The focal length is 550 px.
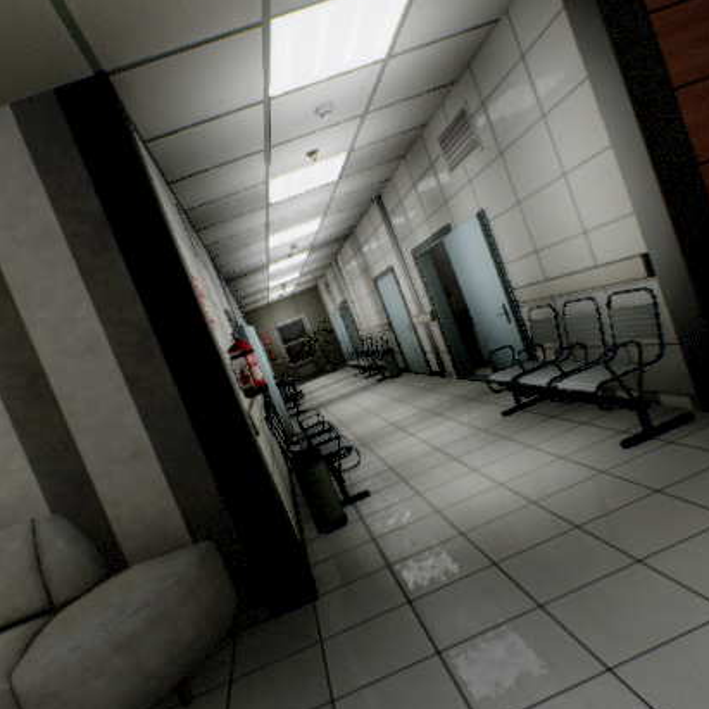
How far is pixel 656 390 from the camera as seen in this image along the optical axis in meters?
4.44

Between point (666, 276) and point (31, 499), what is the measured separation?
425 centimetres

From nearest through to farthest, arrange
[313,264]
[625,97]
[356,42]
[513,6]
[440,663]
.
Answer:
1. [440,663]
2. [625,97]
3. [356,42]
4. [513,6]
5. [313,264]

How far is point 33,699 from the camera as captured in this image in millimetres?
2283

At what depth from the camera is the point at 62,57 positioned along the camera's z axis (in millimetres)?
2838

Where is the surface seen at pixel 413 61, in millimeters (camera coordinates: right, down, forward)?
(472, -2402, 4652)

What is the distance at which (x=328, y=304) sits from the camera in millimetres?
20159

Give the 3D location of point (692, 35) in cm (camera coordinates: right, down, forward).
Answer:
(215, -203, 370)

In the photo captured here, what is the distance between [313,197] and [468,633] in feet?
21.0

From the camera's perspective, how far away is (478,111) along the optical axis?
17.7 ft

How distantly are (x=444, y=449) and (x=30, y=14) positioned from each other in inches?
176

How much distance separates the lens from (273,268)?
41.7 feet

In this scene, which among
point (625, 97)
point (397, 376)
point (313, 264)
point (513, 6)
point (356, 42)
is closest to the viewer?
point (625, 97)

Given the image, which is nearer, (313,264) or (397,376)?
(397,376)

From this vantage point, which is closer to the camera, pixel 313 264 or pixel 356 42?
pixel 356 42

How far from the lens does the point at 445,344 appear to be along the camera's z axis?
889 cm

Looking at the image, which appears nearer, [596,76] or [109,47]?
[109,47]

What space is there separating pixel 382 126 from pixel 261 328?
15.6 meters

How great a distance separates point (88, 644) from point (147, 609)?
0.28m

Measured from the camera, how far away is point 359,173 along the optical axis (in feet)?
24.5

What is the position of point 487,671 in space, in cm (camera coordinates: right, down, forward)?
(52, 126, 217)

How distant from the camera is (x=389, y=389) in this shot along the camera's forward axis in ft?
35.6

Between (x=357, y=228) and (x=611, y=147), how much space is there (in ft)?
26.4
